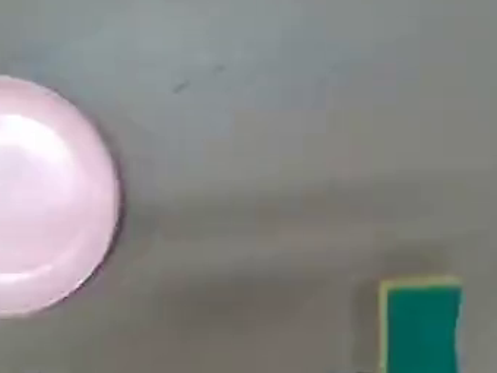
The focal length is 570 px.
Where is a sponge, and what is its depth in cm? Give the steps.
Pixel: (421, 337)
Endpoints: (377, 333), (458, 336)
Apparent size = √((458 - 377)² + (336 - 333)²) = 81 px
Real size ≈ 7.0 cm
Distance = focal length · real size / apparent size = 570 · 7.0 / 81 = 49.3 cm
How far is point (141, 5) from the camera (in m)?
0.469
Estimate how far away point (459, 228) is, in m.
0.513
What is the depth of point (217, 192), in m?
0.497
